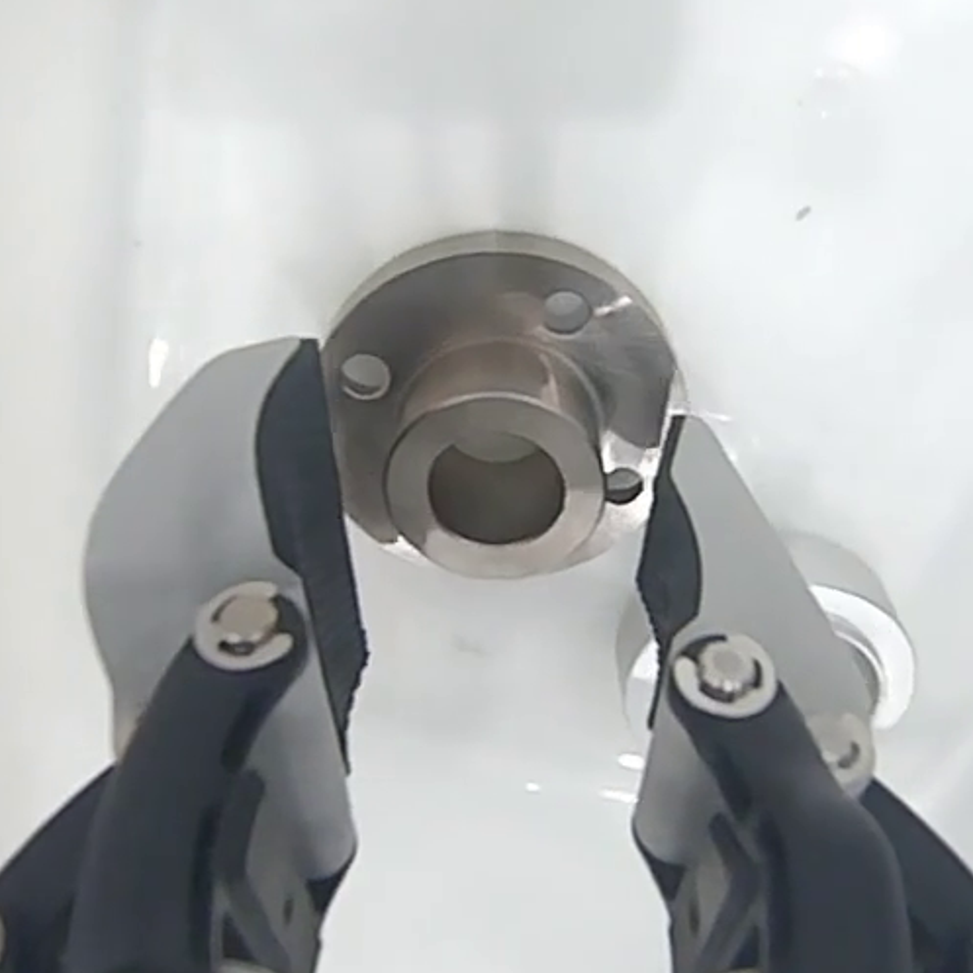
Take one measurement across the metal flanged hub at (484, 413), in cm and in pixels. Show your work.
True size ≈ 4.8 cm
Endpoints: (423, 556), (558, 241)
Size in pixels = √((558 − 423)² + (556 − 241)²) = 343 px
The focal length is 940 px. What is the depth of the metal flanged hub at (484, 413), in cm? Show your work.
Distance = focal length × true size ÷ size in pixels = 940 × 4.8 ÷ 343 = 13.2 cm
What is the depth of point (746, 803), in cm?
7.9
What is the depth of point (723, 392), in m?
0.144
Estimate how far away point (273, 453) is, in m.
0.111
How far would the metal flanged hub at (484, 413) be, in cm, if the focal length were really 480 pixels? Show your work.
Distance = focal length × true size ÷ size in pixels = 480 × 4.8 ÷ 343 = 6.7 cm
